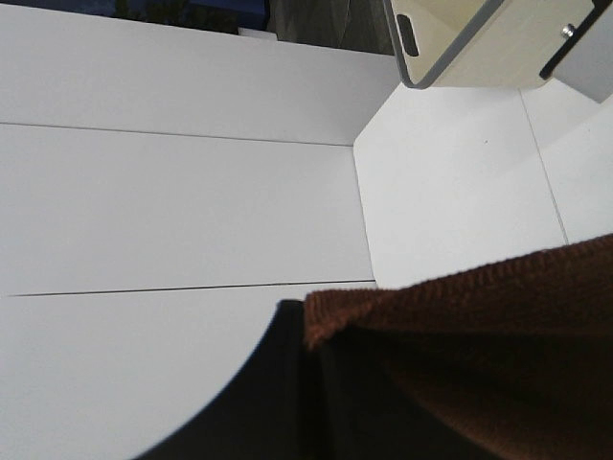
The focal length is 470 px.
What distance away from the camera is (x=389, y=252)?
1.142 m

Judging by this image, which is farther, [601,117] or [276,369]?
[601,117]

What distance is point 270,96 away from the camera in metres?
1.244

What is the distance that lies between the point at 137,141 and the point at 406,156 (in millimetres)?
603

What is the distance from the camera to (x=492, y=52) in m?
0.604

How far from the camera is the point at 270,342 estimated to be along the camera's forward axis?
0.306 feet

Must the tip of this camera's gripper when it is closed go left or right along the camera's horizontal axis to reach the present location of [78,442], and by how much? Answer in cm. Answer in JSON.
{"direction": "left", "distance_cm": 38.6}

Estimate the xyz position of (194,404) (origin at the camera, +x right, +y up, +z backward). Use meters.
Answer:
(-0.208, -0.371, -0.903)

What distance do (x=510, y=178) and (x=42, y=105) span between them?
942 mm

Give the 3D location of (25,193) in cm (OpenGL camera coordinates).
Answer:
(-54.9, 3.1, -93.9)

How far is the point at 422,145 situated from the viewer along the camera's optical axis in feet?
3.302

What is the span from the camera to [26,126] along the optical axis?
3.245 ft

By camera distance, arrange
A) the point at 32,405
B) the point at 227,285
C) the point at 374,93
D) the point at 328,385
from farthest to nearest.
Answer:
the point at 374,93, the point at 227,285, the point at 32,405, the point at 328,385

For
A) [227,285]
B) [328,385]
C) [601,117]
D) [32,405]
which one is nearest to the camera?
[328,385]

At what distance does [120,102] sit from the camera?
108.4 centimetres

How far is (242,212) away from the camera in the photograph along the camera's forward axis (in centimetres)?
108.7

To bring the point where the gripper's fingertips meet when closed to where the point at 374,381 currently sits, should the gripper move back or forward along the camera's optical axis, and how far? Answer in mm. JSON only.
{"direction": "back", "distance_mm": 41}

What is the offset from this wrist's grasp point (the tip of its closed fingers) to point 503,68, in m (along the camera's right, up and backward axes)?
(0.269, 0.222, -0.524)

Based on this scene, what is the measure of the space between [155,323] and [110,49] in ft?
2.154

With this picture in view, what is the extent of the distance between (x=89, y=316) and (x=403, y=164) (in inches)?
28.38

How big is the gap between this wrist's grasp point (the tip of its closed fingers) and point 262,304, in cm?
92.8

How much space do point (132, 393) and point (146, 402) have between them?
1.15 inches

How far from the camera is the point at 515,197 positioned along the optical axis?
764 mm

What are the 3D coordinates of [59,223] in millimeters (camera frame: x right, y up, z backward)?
(-481, -29, -938)

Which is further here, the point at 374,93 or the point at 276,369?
the point at 374,93

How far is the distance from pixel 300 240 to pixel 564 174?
0.595 metres

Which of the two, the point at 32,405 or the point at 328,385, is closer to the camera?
the point at 328,385
